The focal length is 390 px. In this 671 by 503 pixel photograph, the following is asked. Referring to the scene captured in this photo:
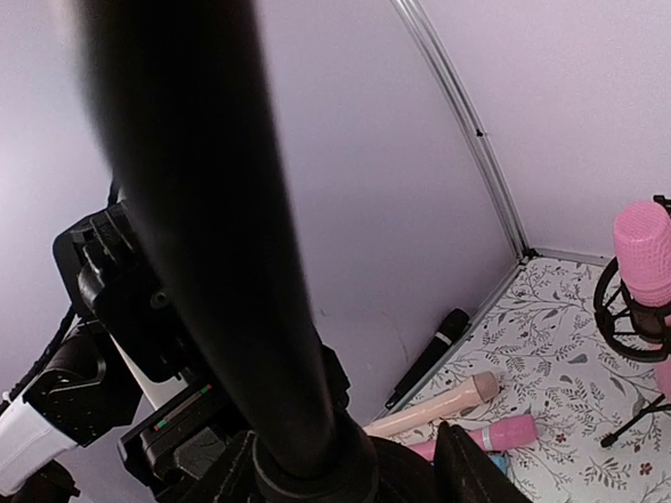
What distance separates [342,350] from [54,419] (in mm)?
496

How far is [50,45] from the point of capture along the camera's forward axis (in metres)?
0.38

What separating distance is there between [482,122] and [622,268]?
569 mm

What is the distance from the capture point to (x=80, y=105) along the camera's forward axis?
413 millimetres

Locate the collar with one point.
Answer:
[320, 497]

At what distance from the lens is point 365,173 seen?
0.62 m

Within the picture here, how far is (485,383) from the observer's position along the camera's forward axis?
1.711 ft

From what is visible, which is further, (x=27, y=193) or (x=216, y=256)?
(x=27, y=193)

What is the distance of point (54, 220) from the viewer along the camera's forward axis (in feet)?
1.37

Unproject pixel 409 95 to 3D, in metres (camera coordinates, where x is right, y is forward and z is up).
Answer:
(0.129, 0.639, 0.275)

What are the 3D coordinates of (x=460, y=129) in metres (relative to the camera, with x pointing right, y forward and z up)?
(0.241, 0.702, 0.236)

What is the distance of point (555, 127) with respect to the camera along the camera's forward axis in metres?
0.56

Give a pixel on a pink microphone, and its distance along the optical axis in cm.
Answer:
[648,250], 16.5 cm

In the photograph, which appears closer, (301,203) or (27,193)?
(27,193)

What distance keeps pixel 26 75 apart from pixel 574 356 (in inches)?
34.65

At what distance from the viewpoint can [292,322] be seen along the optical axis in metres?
0.04

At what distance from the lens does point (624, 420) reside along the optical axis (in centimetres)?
36.9

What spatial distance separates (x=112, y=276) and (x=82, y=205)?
0.45 m
